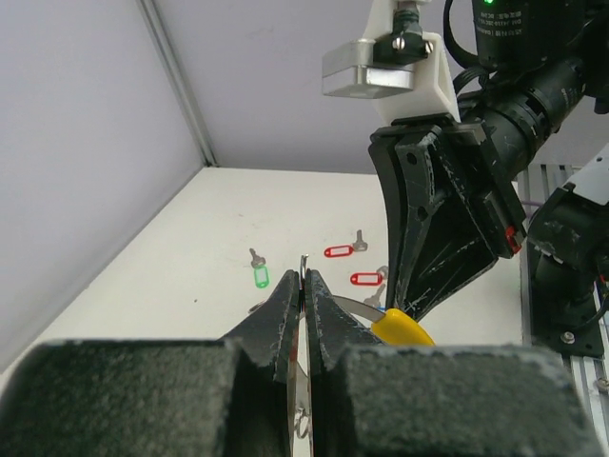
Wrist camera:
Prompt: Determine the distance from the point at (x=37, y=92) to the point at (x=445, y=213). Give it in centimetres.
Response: It's about 67.2 centimetres.

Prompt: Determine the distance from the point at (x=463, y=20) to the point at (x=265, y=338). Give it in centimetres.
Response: It's about 67.2 centimetres.

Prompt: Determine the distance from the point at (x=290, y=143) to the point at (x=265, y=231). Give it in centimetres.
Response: It's about 26.8 centimetres.

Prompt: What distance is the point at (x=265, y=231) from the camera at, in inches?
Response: Somewhere near 27.6 inches.

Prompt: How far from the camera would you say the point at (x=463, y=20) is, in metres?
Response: 0.586 metres or so.

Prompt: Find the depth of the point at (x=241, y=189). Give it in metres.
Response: Its depth is about 0.828 metres.

